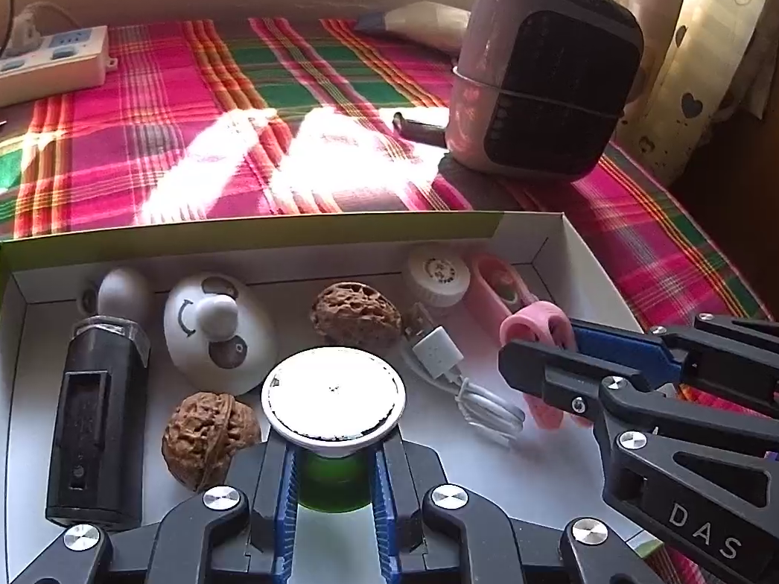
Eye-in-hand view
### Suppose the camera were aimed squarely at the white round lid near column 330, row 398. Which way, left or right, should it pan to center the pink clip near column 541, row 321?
right

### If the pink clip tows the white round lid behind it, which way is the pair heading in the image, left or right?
right

